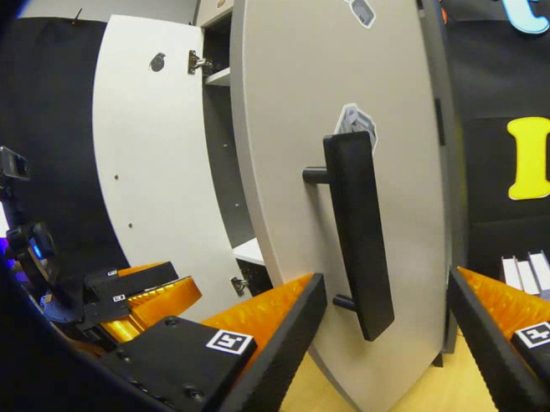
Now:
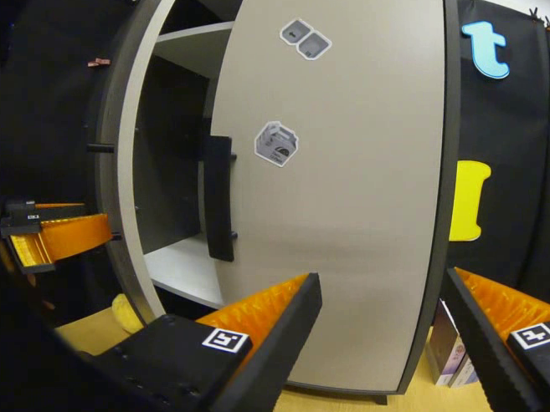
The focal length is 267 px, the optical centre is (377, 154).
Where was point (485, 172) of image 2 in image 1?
[546, 126]
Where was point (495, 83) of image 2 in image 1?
[536, 37]
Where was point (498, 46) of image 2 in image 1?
[531, 1]
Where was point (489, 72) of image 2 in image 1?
[527, 28]
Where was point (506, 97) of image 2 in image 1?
out of view
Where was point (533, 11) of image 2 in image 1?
out of view
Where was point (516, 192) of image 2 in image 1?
out of view
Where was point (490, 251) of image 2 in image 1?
out of view
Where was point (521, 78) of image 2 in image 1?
out of view
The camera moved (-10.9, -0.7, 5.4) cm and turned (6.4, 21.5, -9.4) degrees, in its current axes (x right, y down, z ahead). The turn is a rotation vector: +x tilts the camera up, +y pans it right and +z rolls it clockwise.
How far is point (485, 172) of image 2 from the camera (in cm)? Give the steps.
Same point in image 1: (546, 126)
Lens distortion: too large to triangulate
Depth ≈ 82.2 cm
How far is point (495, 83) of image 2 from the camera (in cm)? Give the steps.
Same point in image 1: (536, 37)
Lens distortion: too large to triangulate
Depth ≈ 83.2 cm
